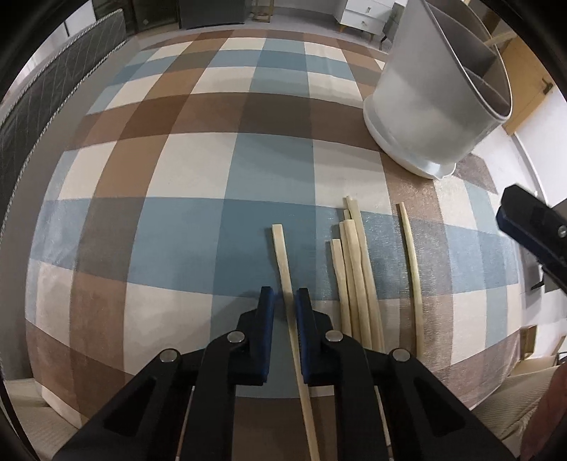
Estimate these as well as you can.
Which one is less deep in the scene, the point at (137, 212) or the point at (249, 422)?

The point at (249, 422)

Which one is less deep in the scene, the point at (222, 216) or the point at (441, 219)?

The point at (222, 216)

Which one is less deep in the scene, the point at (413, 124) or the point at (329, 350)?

The point at (329, 350)

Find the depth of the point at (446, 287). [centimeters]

Roughly 14.5 cm

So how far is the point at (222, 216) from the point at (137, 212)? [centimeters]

Roughly 6.7 cm

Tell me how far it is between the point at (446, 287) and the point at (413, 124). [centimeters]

Roughly 13.5 cm

